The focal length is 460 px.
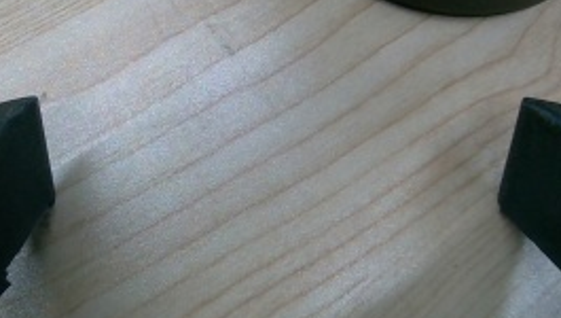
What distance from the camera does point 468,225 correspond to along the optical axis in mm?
100

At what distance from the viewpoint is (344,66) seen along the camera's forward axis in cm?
10.9

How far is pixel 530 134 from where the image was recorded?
3.18 inches

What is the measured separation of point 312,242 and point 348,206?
1.1cm

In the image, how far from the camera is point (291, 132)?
0.102 meters

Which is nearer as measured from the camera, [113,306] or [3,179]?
[3,179]

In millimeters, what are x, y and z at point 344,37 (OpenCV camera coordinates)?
(15, -30, 111)

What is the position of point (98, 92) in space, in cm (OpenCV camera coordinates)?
(-4.2, -1.5, 10.1)

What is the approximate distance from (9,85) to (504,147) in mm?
113

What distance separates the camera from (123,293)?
0.089 m

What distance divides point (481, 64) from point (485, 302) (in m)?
0.054

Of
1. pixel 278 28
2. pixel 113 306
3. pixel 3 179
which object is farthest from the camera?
pixel 278 28

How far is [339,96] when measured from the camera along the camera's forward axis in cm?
10.6

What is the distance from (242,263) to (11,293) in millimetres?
45

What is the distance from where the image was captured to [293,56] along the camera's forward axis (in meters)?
0.109

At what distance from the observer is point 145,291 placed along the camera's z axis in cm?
8.9

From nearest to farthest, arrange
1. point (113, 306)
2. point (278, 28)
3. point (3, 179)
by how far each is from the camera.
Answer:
point (3, 179), point (113, 306), point (278, 28)

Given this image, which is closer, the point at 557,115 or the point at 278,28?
the point at 557,115

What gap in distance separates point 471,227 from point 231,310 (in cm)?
5.2

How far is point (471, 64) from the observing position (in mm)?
112

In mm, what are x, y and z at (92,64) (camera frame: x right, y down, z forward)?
(-44, -22, 103)

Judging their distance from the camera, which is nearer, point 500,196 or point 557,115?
point 557,115

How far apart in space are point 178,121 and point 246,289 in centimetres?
3.8
